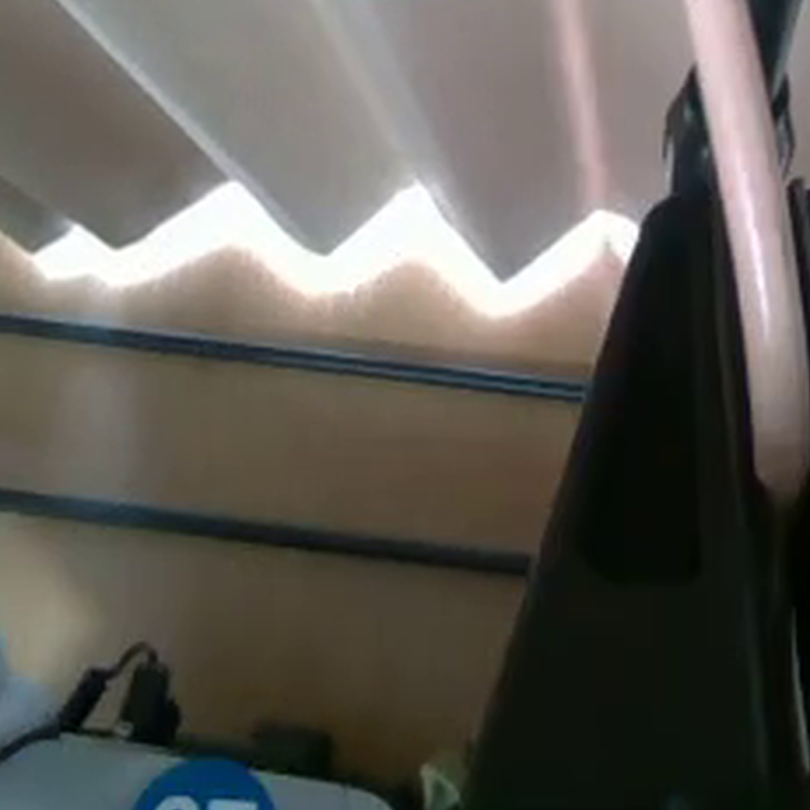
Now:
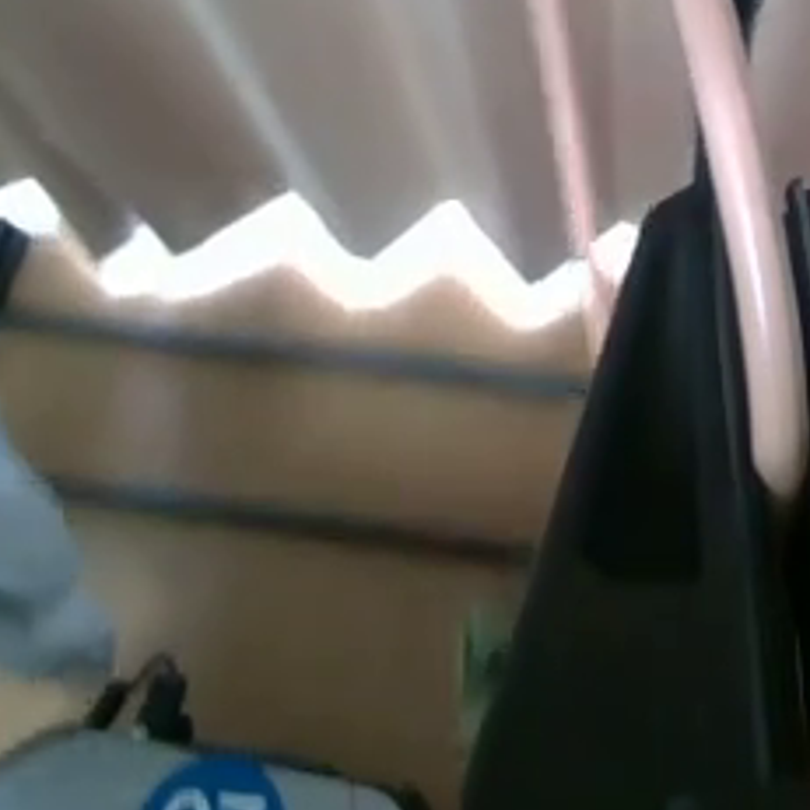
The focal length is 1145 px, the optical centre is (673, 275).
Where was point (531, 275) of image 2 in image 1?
[503, 269]
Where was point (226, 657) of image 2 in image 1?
[204, 657]
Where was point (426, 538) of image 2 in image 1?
[399, 542]
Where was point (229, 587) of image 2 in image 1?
[196, 595]
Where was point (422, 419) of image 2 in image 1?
[391, 415]
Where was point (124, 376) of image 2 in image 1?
[71, 371]
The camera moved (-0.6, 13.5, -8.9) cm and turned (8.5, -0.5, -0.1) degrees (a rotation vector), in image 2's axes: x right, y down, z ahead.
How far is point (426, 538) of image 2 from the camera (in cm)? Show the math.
Same point in image 1: (399, 542)
Lens distortion: small
Corrected for the turn = (399, 542) rotated by (-8.5, 0.5, 0.1) degrees = (396, 728)
Shift in y = 728 − 538 = 190 px
Pixels from centre = 728 − 275 = 453 px
Depth = (focal length × move down − pixels from centre × move ahead) / shift = (1145 × 13.5 − 453 × (-8.9)) / 190 = (15457.5 − (-4031.7)) / 190 = 19489.2 / 190 = 102.6 cm
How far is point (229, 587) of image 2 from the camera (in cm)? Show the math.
Same point in image 1: (196, 595)
Lens distortion: small
Corrected for the turn = (196, 595) rotated by (-8.5, 0.5, 0.1) degrees = (181, 785)
Shift in y = 785 − 587 = 198 px
Pixels from centre = 785 − 275 = 510 px
Depth = (focal length × move down − pixels from centre × move ahead) / shift = (1145 × 13.5 − 510 × (-8.9)) / 198 = (15457.5 − (-4539)) / 198 = 19996.5 / 198 = 101.0 cm
